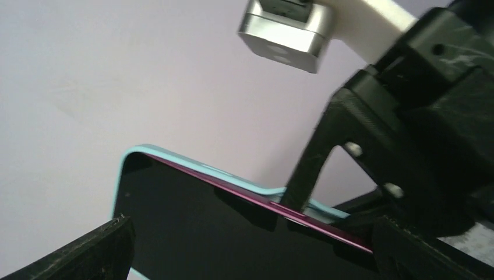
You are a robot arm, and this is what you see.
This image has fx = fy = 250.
(1) Determine the left-right offset of the purple phone located at (216,233) from the fingertips.
Solution: left 1.8 centimeters
(2) Suppose you drive the end effector forward by 5 centimeters. Would you still come up short of the light blue case located at (326,214)?
Solution: no
(3) Tell me if the light blue case located at (326,214) is further right than the fingers.
Solution: yes
(4) For the hand to aim right at the purple phone located at (216,233), up or down according to its camera?
Solution: down
